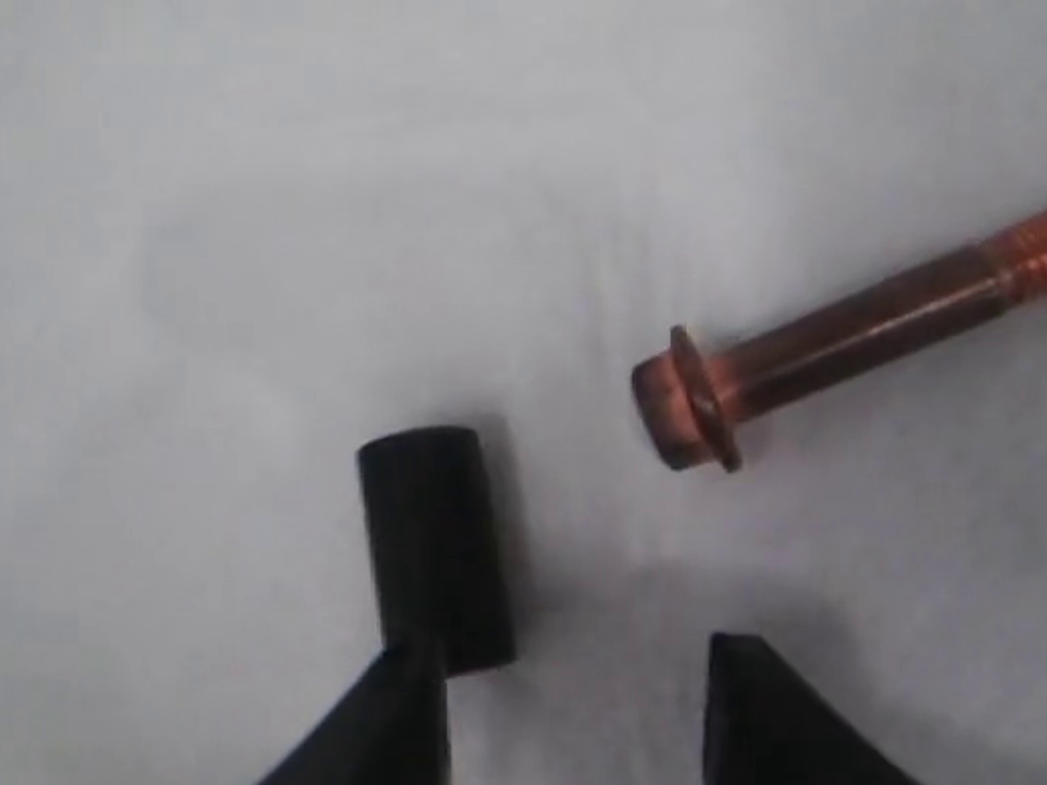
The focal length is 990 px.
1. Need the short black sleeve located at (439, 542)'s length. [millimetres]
approx. 36 millimetres
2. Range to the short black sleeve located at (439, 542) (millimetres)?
approx. 143 millimetres
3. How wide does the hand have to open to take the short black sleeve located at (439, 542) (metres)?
approx. 0.02 metres
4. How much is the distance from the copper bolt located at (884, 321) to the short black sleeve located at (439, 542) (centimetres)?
approx. 7 centimetres
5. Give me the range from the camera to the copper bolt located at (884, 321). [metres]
approx. 0.13 metres
